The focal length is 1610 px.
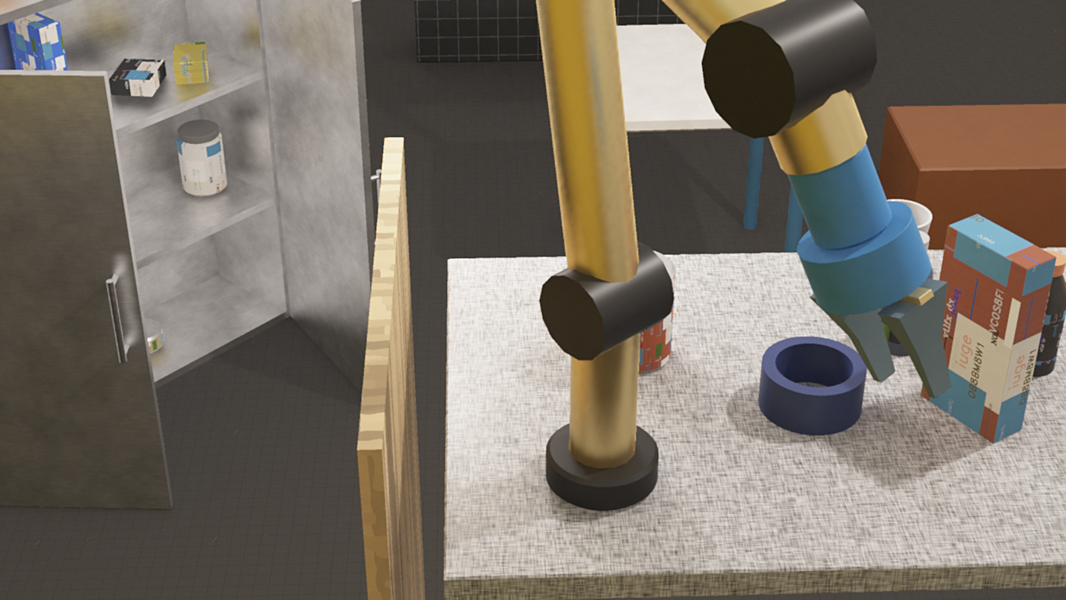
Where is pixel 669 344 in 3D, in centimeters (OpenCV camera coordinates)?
(14.0, 4.6, 165.3)

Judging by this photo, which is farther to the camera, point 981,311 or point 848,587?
point 981,311

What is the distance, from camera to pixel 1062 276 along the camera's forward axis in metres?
1.604

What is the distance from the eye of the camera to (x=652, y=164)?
368.3 centimetres

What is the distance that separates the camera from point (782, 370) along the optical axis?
1.619m

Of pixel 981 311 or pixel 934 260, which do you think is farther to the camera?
pixel 934 260

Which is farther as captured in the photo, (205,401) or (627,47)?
(627,47)

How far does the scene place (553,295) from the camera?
4.546ft

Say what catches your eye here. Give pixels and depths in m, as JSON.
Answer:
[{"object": "box", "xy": [991, 324], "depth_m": 1.505}]

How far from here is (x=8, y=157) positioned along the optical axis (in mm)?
2308

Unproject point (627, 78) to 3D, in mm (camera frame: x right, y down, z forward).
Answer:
(176, -411, 2987)

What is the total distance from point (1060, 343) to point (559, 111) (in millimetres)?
691

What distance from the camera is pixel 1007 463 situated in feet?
5.013

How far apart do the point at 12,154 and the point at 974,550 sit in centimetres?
149.9

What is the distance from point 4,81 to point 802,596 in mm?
1399

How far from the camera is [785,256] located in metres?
1.848

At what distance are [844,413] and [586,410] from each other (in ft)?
0.926

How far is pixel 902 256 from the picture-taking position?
43.26 inches
